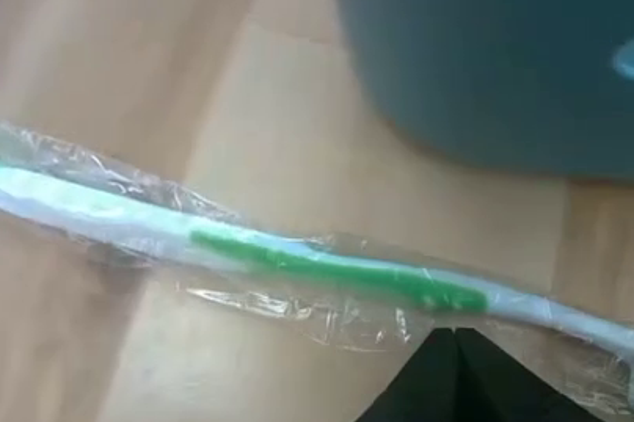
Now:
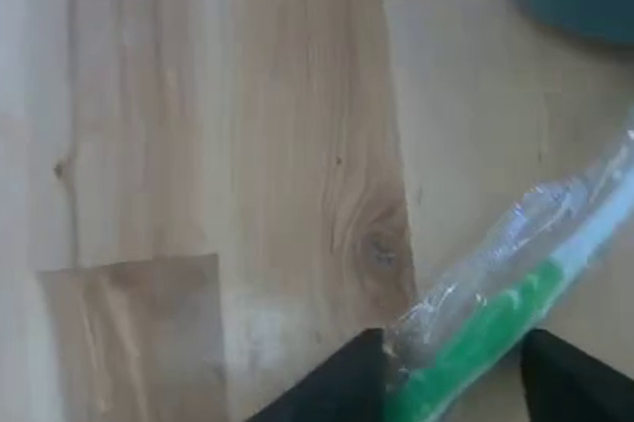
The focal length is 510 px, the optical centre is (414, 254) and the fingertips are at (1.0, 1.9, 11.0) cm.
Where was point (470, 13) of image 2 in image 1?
[316, 67]
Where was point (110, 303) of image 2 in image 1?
out of view
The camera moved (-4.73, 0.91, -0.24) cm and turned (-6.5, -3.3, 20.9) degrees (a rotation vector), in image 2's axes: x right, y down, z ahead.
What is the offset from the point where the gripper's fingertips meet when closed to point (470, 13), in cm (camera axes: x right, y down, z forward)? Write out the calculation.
Match in image 1: (316, 67)
Lens distortion: small
Corrected for the turn = (316, 67) rotated by (6.5, 3.3, -20.9) degrees = (269, 47)
Disparity in x = 269 − 470 = -201 px
Pixels from centre = 269 − 414 = -145 px
Depth = (focal length × move right − pixels from centre × move ahead) ÷ disparity = (510 × (-4.73) − (-145) × (-0.24)) ÷ (-201) = (-2412.3 − 34.8) ÷ (-201) = -2447.1 ÷ (-201) = 12.2 cm
Right of the camera = (x − centre x) × depth ÷ focal length = (470 − 414) × 12.2 ÷ 510 = 1.3 cm
Down from the camera = (y − centre y) × depth ÷ focal length = (13 − 254) × 12.2 ÷ 510 = -5.8 cm
Offset = (right, down, depth) − fingertips = (1.3, -5.8, 12.2) − (1.0, 1.9, 11.0) = (0.3, -7.7, 1.2) cm
Between the fingers? no
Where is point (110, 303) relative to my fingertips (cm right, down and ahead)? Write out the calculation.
Match in image 1: out of view, so can't triangulate
Depth ≈ 11.2 cm
Right of the camera = (x − centre x) × depth ÷ focal length = (110 − 414) × 11.2 ÷ 510 = -6.7 cm
Down from the camera = (y − centre y) × depth ÷ focal length = (303 − 254) × 11.2 ÷ 510 = 1.1 cm
Offset = (right, down, depth) − fingertips = (-6.7, 1.1, 11.2) − (1.0, 1.9, 11.0) = (-7.7, -0.8, 0.2) cm
Between the fingers? no
